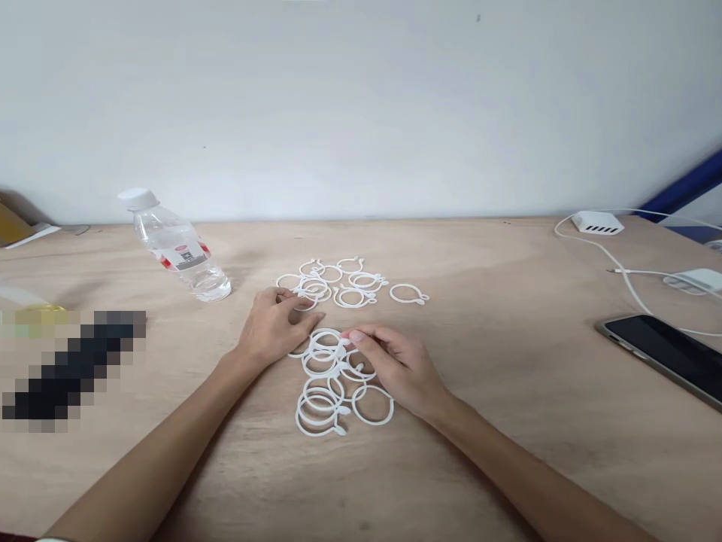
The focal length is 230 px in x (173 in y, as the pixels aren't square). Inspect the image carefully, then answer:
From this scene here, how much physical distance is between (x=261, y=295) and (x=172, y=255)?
13.1 cm

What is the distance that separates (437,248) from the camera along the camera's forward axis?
0.487 metres

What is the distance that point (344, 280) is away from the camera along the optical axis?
39.6cm

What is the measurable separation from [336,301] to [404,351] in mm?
152

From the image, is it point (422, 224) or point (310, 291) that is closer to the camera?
point (310, 291)

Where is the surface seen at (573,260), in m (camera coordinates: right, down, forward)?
(0.354, -0.026, 0.503)

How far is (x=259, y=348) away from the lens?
0.242 m

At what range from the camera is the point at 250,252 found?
43.8 cm

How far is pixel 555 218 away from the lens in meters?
0.658

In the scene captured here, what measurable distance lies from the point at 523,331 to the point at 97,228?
946 mm

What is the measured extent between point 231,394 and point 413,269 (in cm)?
34.9

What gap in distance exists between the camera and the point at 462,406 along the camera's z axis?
0.237 meters

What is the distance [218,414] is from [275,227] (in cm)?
45.5

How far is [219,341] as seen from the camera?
28.4 cm

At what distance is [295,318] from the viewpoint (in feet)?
1.100

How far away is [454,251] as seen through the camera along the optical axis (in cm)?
48.6

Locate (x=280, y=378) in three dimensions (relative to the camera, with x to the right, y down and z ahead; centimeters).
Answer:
(-9.6, 17.0, 26.6)

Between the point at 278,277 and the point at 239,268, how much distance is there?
0.088 meters

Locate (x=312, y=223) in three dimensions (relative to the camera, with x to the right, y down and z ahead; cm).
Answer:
(-11.8, -15.2, 54.6)

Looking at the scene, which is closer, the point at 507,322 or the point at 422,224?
the point at 507,322
